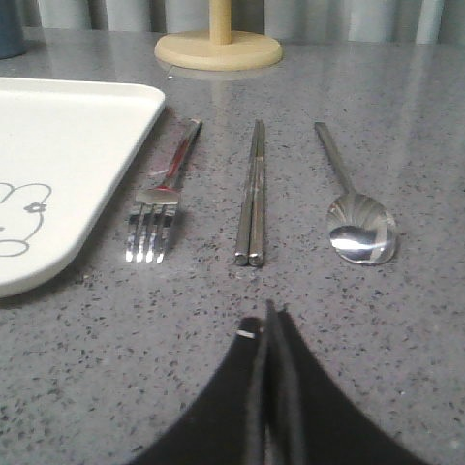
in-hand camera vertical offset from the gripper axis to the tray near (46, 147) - 0.2cm up
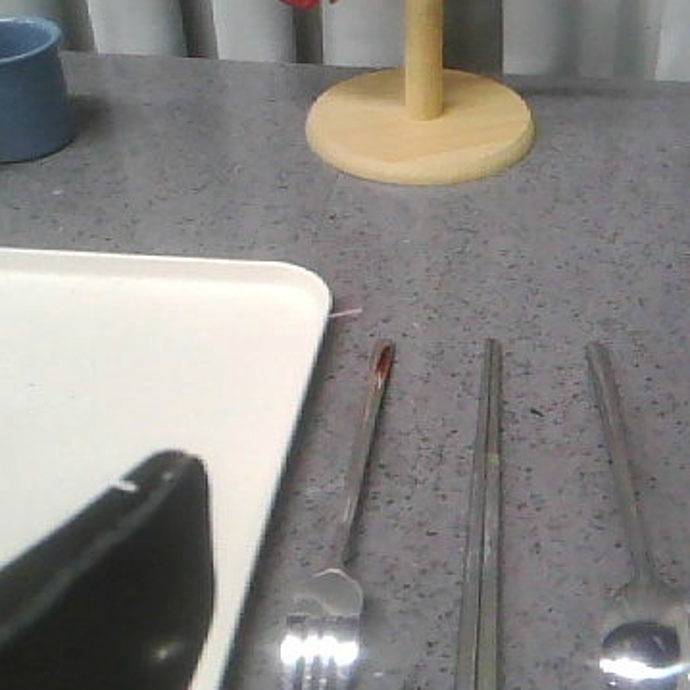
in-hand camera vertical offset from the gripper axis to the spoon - 16.4cm down
